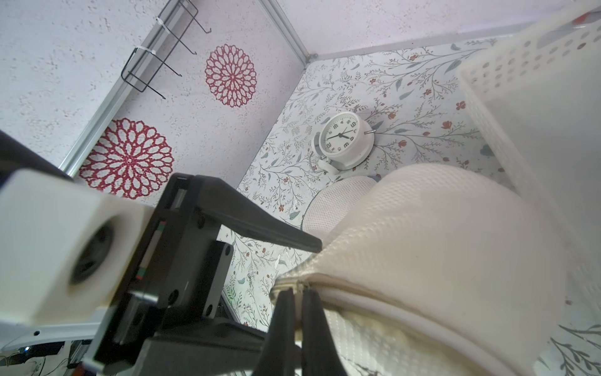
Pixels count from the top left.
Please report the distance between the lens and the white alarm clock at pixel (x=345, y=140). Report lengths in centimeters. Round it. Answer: 44 cm
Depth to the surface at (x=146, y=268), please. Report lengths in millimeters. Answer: 113 mm
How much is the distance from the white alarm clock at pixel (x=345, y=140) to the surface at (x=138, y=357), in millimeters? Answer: 421 mm
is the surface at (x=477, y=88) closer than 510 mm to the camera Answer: Yes
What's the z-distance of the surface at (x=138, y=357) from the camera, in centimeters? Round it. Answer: 10 cm
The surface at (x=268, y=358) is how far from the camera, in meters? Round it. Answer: 0.06 m
